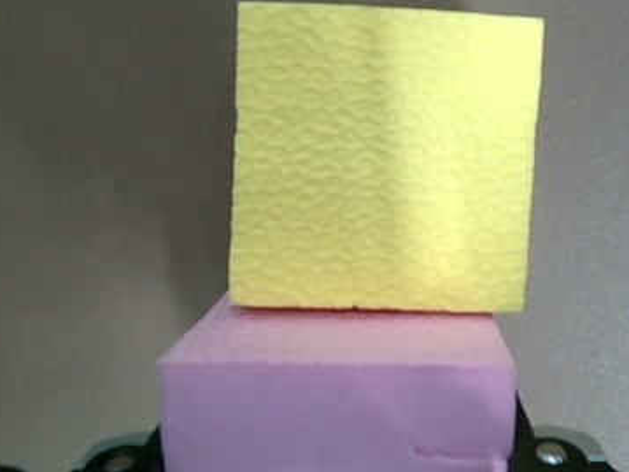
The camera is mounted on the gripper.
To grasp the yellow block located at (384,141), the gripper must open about 6 cm.
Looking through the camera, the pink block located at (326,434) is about 11 cm away.
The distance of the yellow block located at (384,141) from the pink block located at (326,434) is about 6 cm.
